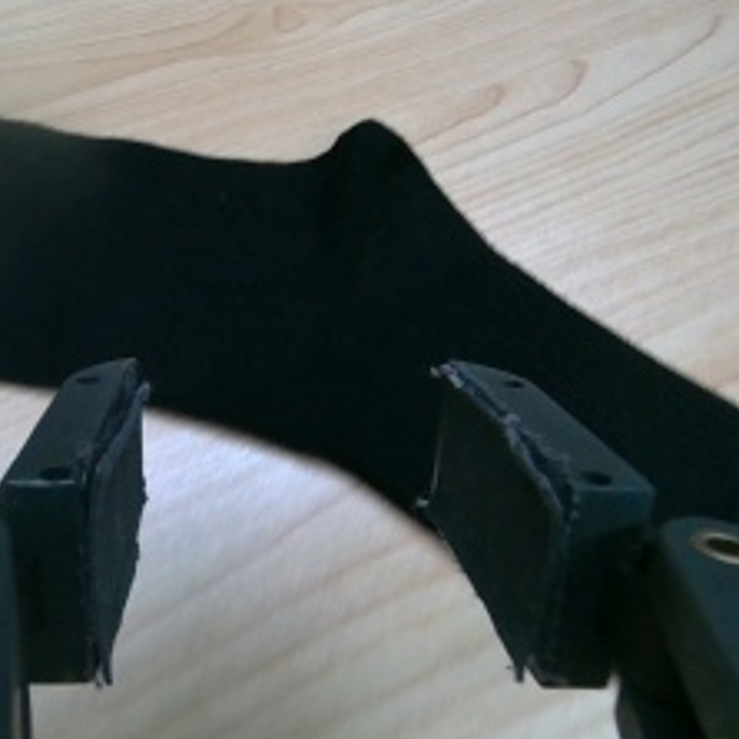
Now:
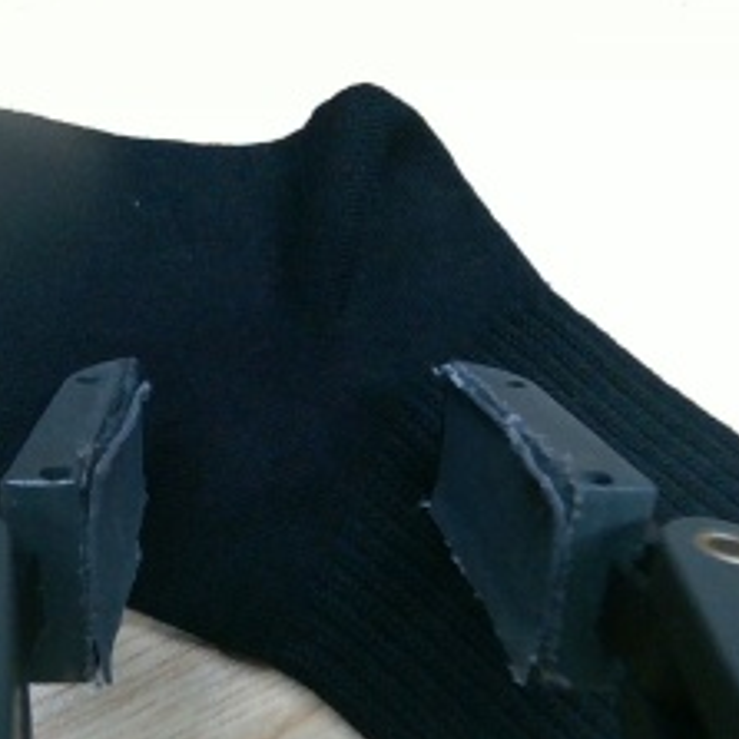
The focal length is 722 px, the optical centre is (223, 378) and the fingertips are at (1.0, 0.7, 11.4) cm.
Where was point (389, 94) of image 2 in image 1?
[386, 128]
